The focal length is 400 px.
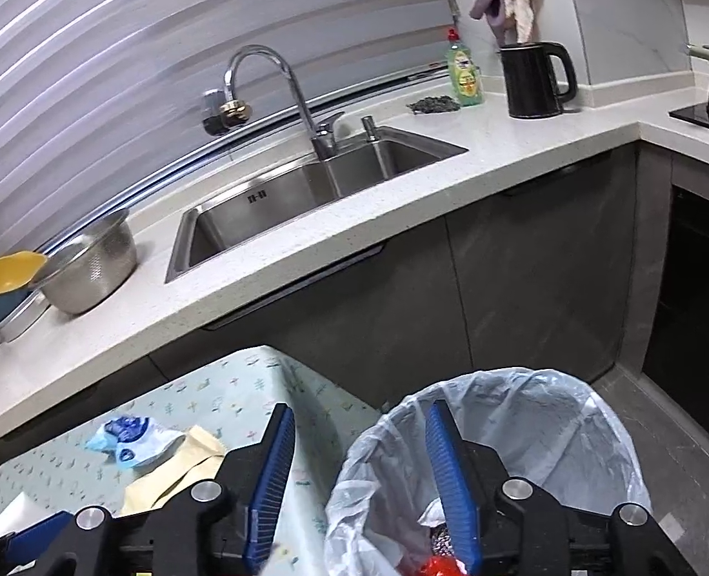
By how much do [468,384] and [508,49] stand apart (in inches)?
28.78

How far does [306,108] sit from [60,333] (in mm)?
734

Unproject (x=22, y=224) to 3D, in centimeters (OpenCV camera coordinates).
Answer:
(-98.8, -21.1, 87.6)

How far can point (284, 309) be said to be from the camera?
59.1cm

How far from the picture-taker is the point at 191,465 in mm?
317

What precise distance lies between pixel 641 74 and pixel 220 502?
118.8 cm

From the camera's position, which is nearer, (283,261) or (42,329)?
(283,261)

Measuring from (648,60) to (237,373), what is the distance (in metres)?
1.196

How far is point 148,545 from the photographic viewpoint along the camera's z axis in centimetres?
6.0

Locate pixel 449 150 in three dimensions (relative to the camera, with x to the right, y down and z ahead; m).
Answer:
(0.174, -0.257, 0.700)

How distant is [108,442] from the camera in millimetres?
383

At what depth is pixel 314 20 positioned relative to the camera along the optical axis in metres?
0.924

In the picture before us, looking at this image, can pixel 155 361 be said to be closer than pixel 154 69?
Yes

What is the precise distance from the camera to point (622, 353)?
0.994m

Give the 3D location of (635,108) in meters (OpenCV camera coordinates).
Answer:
(0.648, -0.435, 0.692)

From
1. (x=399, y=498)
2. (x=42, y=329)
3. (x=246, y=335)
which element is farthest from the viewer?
(x=42, y=329)

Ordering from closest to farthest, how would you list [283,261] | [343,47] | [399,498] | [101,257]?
1. [399,498]
2. [283,261]
3. [101,257]
4. [343,47]

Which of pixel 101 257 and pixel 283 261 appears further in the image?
pixel 101 257

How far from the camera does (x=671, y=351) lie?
2.610 feet

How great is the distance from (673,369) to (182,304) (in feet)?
3.768

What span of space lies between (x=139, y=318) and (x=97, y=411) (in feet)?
0.611

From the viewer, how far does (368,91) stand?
3.497 ft

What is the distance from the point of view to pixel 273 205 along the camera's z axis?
0.993 m
